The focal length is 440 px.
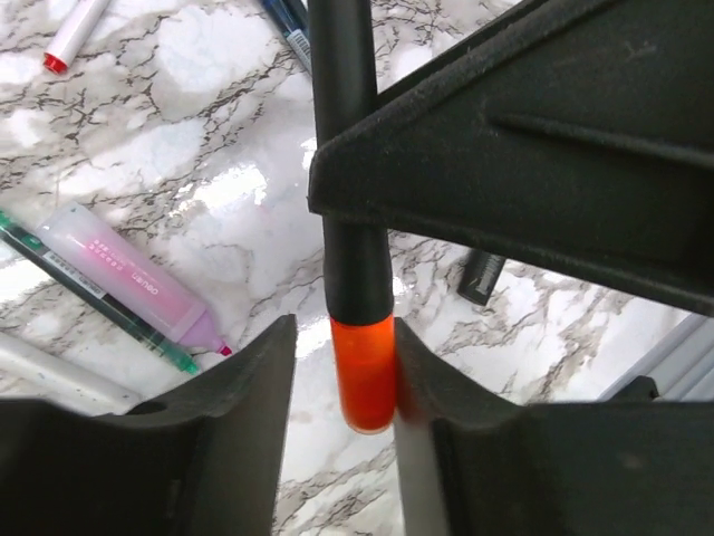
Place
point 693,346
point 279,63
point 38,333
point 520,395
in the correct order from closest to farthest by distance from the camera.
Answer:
point 38,333, point 279,63, point 520,395, point 693,346

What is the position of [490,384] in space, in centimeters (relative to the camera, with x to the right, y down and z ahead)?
(9.3, 7.9, 31.1)

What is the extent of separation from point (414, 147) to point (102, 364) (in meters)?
0.20

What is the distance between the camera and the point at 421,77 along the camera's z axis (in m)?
0.10

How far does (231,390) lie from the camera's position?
0.282ft

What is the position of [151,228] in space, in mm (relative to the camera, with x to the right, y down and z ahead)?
(-105, -23, 219)

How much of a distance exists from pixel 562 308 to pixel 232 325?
25.2 centimetres

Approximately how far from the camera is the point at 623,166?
0.08 m

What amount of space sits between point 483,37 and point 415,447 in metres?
0.09

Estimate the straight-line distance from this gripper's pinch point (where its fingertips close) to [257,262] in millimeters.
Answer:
108

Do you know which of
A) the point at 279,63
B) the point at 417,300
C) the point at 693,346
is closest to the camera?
the point at 279,63

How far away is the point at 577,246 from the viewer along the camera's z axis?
0.269ft

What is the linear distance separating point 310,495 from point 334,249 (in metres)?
0.21

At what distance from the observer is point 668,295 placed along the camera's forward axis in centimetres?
7.6

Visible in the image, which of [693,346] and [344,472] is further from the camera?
[693,346]

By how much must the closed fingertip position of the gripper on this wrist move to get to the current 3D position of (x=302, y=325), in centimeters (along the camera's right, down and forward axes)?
(-2.7, 1.1, 10.4)

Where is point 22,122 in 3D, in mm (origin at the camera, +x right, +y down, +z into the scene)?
(-153, -69, 197)

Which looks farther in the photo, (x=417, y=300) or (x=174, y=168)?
(x=417, y=300)

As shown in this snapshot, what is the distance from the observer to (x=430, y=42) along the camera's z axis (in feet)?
0.95

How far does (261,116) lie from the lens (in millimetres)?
243

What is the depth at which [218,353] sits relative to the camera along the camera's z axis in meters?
0.22

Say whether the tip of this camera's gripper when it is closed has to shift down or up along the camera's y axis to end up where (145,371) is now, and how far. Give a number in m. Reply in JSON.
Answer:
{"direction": "down", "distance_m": 0.030}

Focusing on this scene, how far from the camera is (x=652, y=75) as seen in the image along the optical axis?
69mm

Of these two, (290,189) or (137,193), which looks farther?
(290,189)

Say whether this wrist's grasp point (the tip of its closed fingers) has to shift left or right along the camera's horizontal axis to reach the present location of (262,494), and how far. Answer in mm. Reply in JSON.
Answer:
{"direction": "left", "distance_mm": 17}

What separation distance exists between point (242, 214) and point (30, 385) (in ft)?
0.42

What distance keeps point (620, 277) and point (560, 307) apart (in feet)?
0.94
